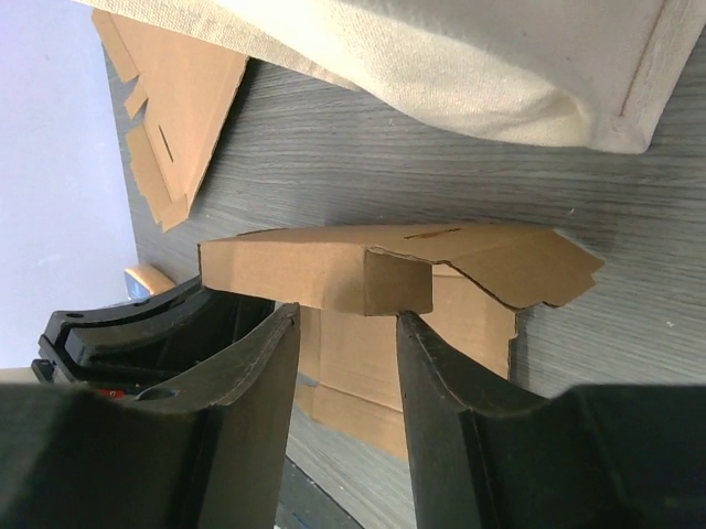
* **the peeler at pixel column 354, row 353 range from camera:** Not in frame.
* **line length the box at pixel column 332, row 266 to the surface at column 321, row 450:** 0.258 m.
* **closest to lens, the surface at column 111, row 185 or the surface at column 288, row 168:** The surface at column 288, row 168.
